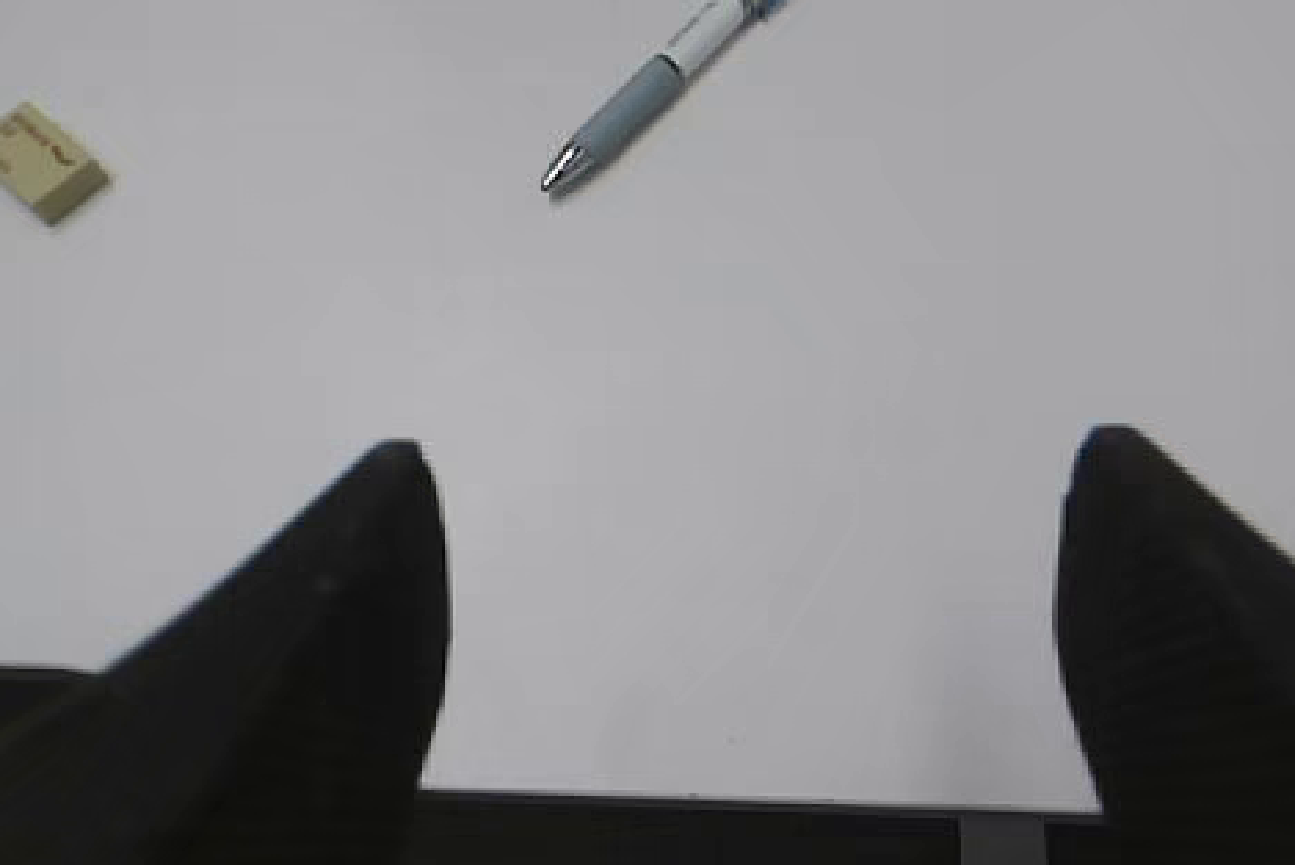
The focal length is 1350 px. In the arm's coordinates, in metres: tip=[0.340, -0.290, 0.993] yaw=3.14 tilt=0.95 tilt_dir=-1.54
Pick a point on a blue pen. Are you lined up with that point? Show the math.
Blue pen: pixel (705, 34)
Where the gripper would land if lowered straight down: (796, 844)
Error right in the image ≈ -0.019 m
Error up in the image ≈ 0.216 m
Image right, in the arm's axes = (cos(yaw), sin(yaw)) = (cos(3.14), sin(3.14)) = (-1.000, 0.002)
Image up, in the arm's axes = (-sin(yaw), cos(yaw)) = (-0.002, -1.000)
Move = error right · image right + error up · image up = -0.019 · (-1.000, 0.002) + 0.216 · (-0.002, -1.000) = (0.019, -0.216) m
Target = tip + move = (0.340, -0.290) + (0.019, -0.216) = (0.359, -0.506) m
Length of the move = √(0.019² + (-0.216)²) = 0.217 m
Lined up (within 0.02 m)? 0.217 ≥ 0.02, so no
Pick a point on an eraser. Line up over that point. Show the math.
Eraser: pixel (40, 158)
Where the gripper would land if lowered straight down: (796, 844)
Error right in the image ≈ -0.202 m
Error up in the image ≈ 0.177 m
Image right, in the arm's axes = (cos(yaw), sin(yaw)) = (cos(3.14), sin(3.14)) = (-1.000, 0.002)
Image up, in the arm's axes = (-sin(yaw), cos(yaw)) = (-0.002, -1.000)
Move = error right · image right + error up · image up = -0.202 · (-1.000, 0.002) + 0.177 · (-0.002, -1.000) = (0.202, -0.177) m
Target = tip + move = (0.340, -0.290) + (0.202, -0.177) = (0.542, -0.467) m
Length of the move = √(0.202² + (-0.177)²) = 0.269 m
Lined up before the move (within 0.02 m)? 0.269 ≥ 0.02, so no
